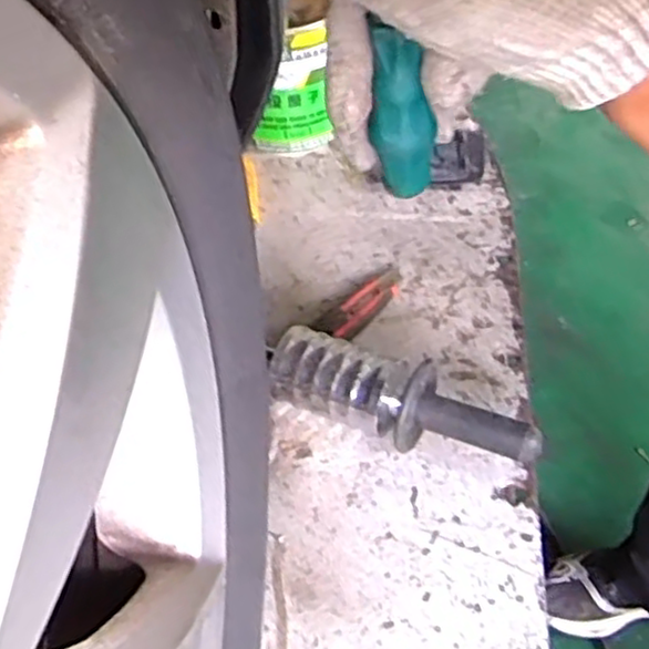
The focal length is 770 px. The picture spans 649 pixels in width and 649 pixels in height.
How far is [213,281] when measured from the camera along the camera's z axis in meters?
0.309

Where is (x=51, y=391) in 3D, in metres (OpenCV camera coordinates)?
(-0.066, 0.016, 0.185)

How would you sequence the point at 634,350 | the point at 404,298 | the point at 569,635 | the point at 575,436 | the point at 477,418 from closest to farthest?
1. the point at 477,418
2. the point at 404,298
3. the point at 569,635
4. the point at 575,436
5. the point at 634,350

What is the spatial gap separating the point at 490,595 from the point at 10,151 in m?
0.462

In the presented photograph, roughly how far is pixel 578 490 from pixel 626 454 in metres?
0.119

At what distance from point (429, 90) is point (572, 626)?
3.037 feet

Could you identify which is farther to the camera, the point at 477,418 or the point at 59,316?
the point at 477,418

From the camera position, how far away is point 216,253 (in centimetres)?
30.6

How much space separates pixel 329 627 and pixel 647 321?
115.3 centimetres

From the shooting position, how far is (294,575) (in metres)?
0.549

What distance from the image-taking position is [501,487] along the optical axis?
1.971 ft

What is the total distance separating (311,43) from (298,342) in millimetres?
408

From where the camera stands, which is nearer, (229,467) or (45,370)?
(45,370)

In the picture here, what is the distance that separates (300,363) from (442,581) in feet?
0.648

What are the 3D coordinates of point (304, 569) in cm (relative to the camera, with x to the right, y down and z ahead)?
(-1.5, 17.7, 55.2)

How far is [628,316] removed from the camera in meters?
1.495

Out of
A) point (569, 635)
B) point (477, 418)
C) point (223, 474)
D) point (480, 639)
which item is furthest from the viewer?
point (569, 635)

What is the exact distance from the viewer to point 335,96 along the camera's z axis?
301mm

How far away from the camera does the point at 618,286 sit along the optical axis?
60.75 inches

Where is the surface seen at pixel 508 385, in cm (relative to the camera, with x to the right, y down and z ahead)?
(16.2, 5.4, 67.6)

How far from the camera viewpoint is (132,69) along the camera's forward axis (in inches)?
8.83

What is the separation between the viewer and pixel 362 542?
56.9cm

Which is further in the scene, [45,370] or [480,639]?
[480,639]
